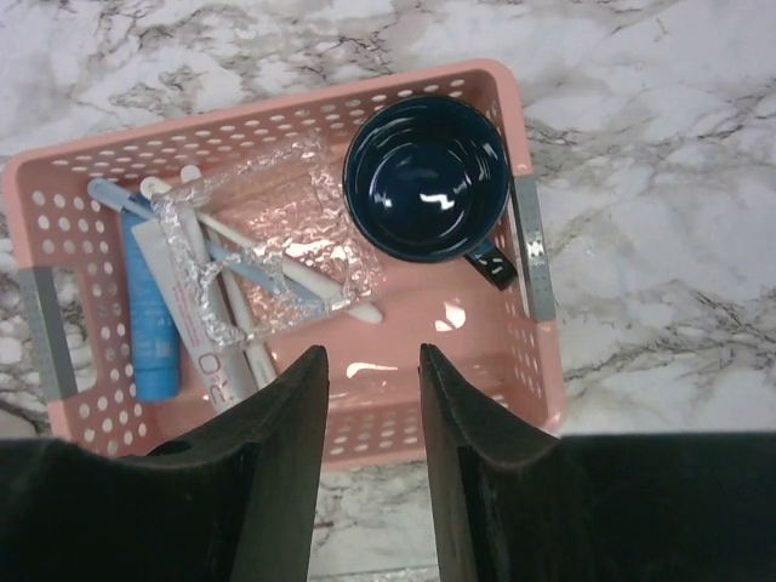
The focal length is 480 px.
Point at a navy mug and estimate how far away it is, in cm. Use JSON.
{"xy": [424, 170], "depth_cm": 28.1}
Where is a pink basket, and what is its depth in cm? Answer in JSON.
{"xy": [386, 405], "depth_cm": 34.5}
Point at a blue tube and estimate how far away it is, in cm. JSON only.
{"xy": [152, 334], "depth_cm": 32.7}
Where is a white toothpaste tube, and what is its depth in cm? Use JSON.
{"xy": [195, 334], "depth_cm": 31.8}
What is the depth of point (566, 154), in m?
0.332
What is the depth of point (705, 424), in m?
0.342
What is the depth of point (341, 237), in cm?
33.5
